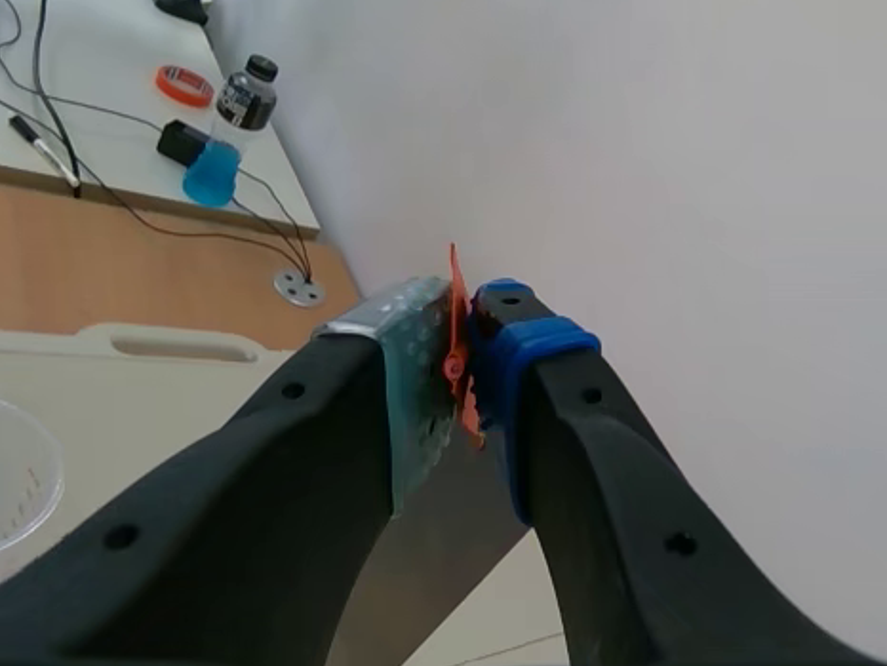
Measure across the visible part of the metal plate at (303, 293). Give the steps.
Physical span ≈ 7.0 cm
Edge pixels: (277, 276), (320, 304)
Span in pixels = sqrt((320 - 277)^2 + (304 - 276)^2) = 51 px
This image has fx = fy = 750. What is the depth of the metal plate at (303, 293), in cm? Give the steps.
Distance from the camera = focal length * physical span / span in pixels = 750 * 7.0 / 51 = 102.9 cm
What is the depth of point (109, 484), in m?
0.42
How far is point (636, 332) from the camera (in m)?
0.76
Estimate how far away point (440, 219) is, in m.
1.00
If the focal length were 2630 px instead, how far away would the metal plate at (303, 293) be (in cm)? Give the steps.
Distance from the camera = focal length * physical span / span in pixels = 2630 * 7.0 / 51 = 361.0 cm
